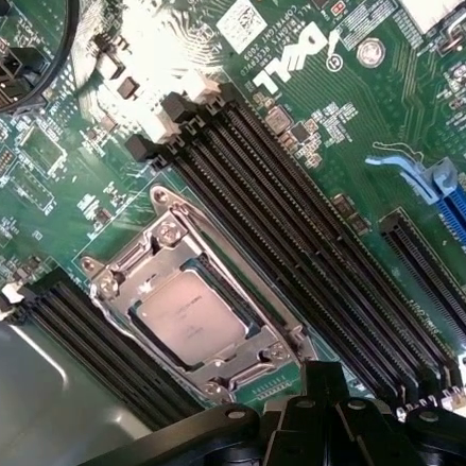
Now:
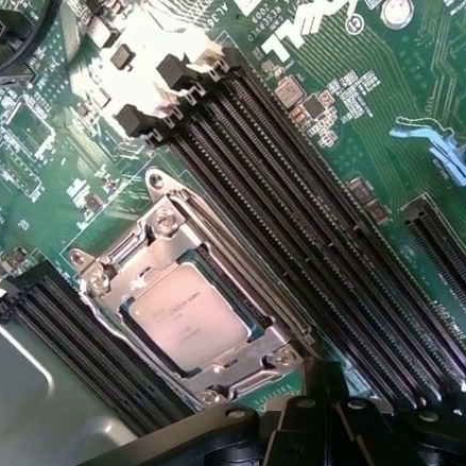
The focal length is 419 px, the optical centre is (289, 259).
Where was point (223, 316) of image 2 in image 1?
[223, 316]
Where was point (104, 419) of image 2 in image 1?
[115, 410]
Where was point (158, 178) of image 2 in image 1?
[162, 194]
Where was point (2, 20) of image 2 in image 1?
[19, 57]
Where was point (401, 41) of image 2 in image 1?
[375, 78]
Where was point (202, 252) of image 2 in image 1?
[202, 259]
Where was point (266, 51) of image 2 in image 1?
[257, 84]
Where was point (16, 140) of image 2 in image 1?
[30, 160]
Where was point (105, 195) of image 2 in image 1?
[113, 209]
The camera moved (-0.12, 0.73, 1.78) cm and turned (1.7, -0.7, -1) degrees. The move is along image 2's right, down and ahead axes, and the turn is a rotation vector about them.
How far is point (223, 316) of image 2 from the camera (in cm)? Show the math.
Match in image 1: (223, 316)
Lens distortion: small
With the camera's turn undone = (223, 316) rotated by (-1.7, 0.7, 1) degrees = (227, 327)
Disparity in y = 327 - 316 = 11 px
Pixels from centre = 327 - 259 = 68 px
Depth = (focal length * move down - pixels from centre * move ahead) / disparity = (419 * 0.73 - 68 * 1.78) / 11 = (305.87 - 121.04) / 11 = 184.83 / 11 = 16.8 cm
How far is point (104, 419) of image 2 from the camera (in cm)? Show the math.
Match in image 1: (115, 410)
Lens distortion: small
With the camera's turn undone = (115, 410) rotated by (-1.7, 0.7, 1) degrees = (116, 420)
Disparity in x = 116 - 104 = 12 px
Pixels from centre = 116 - 289 = -173 px
Depth = (focal length * move right - pixels from centre * move ahead) / disparity = (419 * (-0.12) - (-173) * 1.78) / 12 = (-50.28 - (-307.94)) / 12 = 257.66 / 12 = 21.5 cm
